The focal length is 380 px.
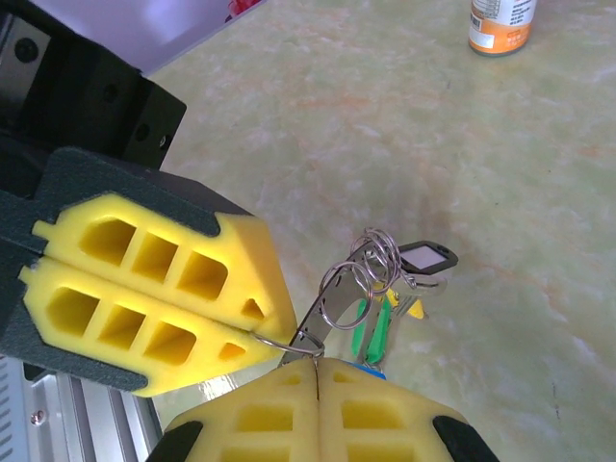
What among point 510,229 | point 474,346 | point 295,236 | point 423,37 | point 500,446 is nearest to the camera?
point 500,446

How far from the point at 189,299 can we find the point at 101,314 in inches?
0.82

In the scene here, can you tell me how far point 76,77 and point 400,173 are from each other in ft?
0.831

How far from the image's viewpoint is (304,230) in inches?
12.31

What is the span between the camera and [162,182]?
0.090 m

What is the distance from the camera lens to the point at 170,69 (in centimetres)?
49.5

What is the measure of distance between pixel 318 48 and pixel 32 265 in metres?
0.415

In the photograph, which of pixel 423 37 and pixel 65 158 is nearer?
pixel 65 158

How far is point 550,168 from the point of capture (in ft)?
0.920

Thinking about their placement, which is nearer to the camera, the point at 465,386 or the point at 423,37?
the point at 465,386

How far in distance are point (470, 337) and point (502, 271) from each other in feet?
0.169

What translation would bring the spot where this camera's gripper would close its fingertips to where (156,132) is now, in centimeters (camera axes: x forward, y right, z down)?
(4.1, -5.7, -7.2)

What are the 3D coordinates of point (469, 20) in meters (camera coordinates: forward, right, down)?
(0.385, 0.165, -0.219)

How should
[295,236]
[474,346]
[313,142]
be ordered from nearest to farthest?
[474,346]
[295,236]
[313,142]

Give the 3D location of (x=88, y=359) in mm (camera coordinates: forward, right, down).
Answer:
(91, -54, 31)

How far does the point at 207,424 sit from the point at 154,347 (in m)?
0.039

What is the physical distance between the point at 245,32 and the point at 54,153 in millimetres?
478

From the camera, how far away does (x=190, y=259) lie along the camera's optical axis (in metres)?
0.089

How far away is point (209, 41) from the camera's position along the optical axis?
0.503 m

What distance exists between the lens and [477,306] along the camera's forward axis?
24.7 centimetres

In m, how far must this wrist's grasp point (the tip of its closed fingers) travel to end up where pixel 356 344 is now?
0.168

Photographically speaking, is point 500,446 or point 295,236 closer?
point 500,446

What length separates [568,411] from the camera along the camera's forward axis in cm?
20.7

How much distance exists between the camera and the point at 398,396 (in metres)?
0.071

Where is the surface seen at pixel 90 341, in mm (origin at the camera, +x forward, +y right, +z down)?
(89, -53, 26)

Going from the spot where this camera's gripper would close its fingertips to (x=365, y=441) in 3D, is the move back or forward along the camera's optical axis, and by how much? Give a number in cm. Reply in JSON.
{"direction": "back", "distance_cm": 3.5}

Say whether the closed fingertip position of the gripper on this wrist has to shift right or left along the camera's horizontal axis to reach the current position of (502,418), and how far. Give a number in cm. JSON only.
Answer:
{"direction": "right", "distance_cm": 10.9}
